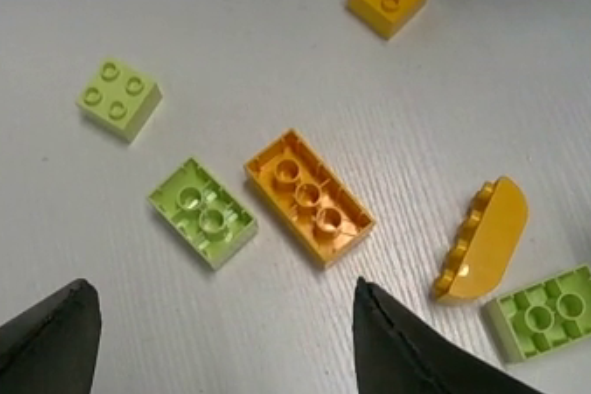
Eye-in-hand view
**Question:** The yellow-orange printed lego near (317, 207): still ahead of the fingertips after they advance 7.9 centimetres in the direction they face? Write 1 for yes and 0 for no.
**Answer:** 1

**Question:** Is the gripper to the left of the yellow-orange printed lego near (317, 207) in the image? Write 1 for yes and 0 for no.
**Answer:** 1

